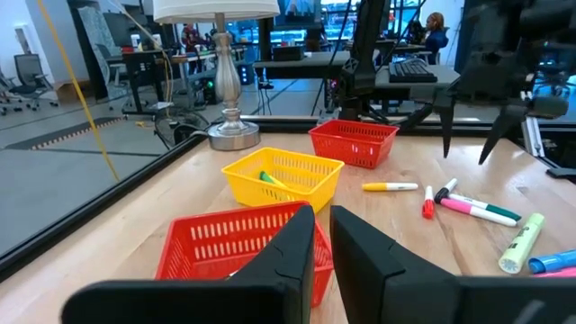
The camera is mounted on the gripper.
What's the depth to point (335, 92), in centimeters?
Around 73.0 cm.
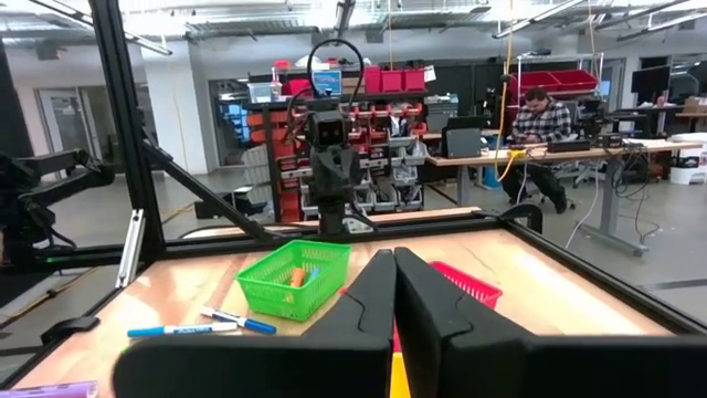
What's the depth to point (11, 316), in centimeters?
Around 207.2 cm.
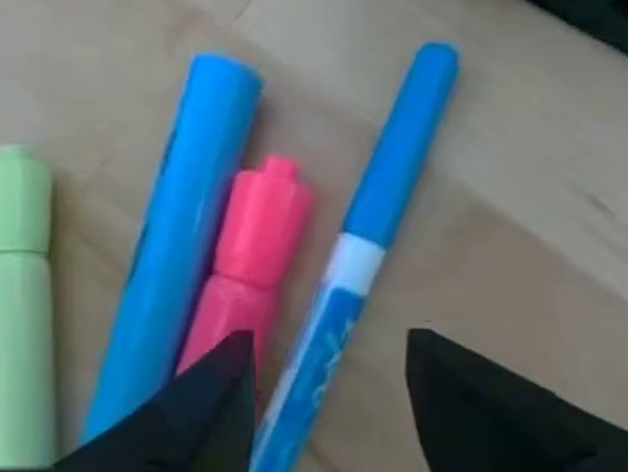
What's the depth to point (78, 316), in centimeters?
Around 14.0 cm.
